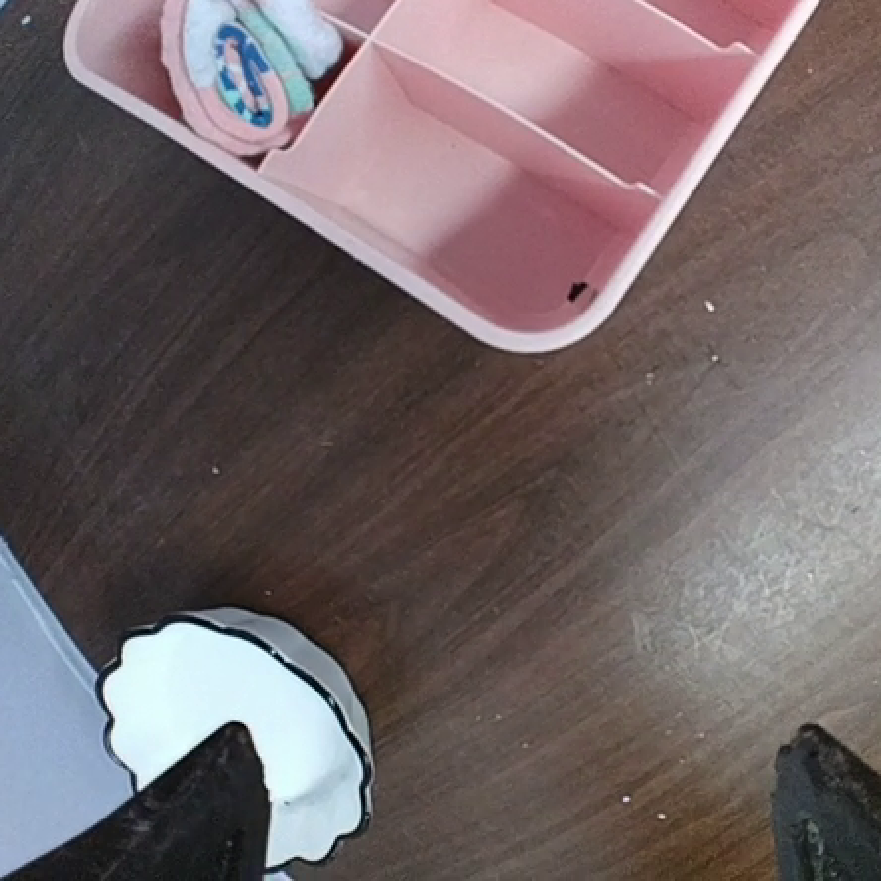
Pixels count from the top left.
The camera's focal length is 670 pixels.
Should you shift left or right to be lined up with the small white scalloped bowl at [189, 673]? left
Lining up with the pink tray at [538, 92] — what's the left/right and up/down move for the gripper? Measure in meters. right by 0.007, up by 0.108
What's the approach distance from the fingertips to the pink tray? Measure in meters. Leave out the unit. 0.230
